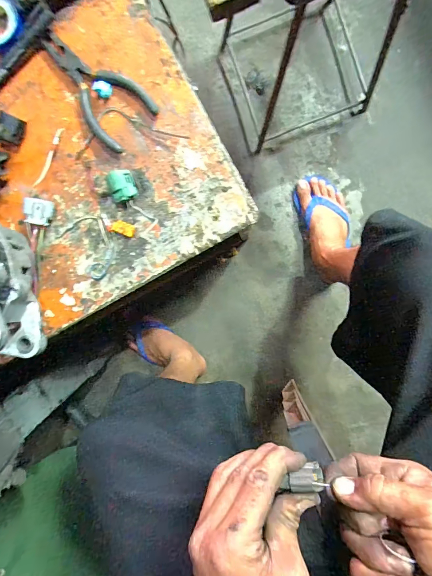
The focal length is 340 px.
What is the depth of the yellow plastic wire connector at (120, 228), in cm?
36.2
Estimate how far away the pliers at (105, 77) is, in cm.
34.4
